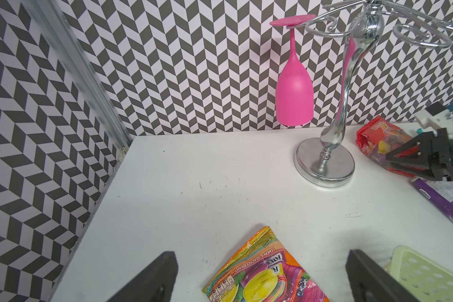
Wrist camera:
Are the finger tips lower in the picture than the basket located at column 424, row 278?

No.

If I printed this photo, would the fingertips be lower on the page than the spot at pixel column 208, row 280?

No.

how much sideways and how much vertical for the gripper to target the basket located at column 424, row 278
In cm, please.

Go 23.6 centimeters right and 16.8 centimeters down.

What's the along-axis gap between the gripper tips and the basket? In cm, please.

8.6 centimeters along the approach axis.

